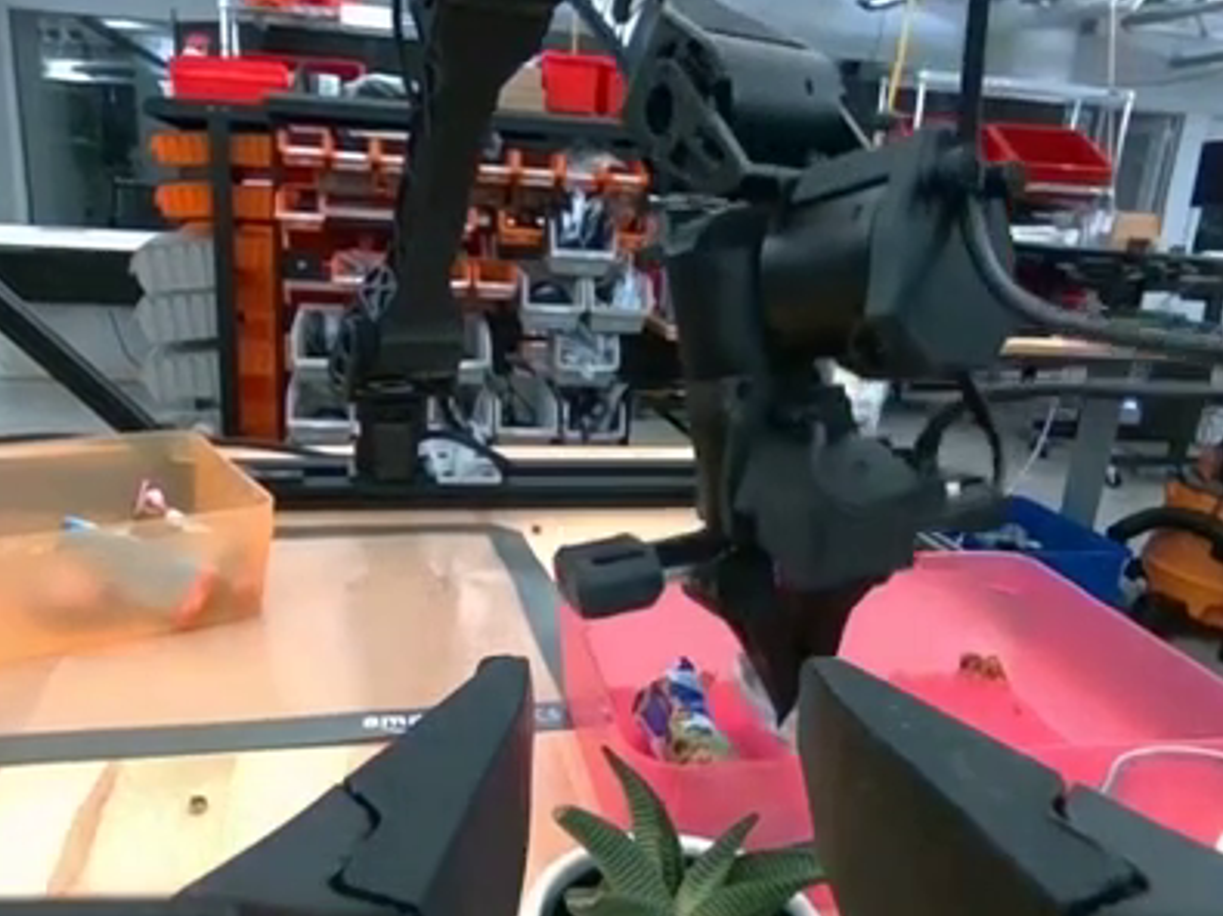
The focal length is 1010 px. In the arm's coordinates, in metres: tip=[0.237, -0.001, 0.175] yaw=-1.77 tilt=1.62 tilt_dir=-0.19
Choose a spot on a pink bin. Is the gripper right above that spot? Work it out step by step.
Pink bin: pixel (1106, 694)
Spot straight below the gripper: below the image
Error right in the image ≈ 0.254 m
Error up in the image ≈ 0.335 m
Image right, in the arm's axes = (cos(yaw), sin(yaw)) = (cos(-1.77), sin(-1.77)) = (-0.198, -0.980)
Image up, in the arm's axes = (-sin(yaw), cos(yaw)) = (0.980, -0.198)
Move = error right * image right + error up * image up = 0.254 * (-0.198, -0.980) + 0.335 * (0.980, -0.198) = (0.278, -0.315) m
New position = tip + move = (0.237, -0.001) + (0.278, -0.315) = (0.515, -0.316) m
Length of the move = sqrt(0.278^2 + (-0.315)^2) = 0.420 m
Lined up (within 0.02 m)? 0.420 >= 0.02, so no
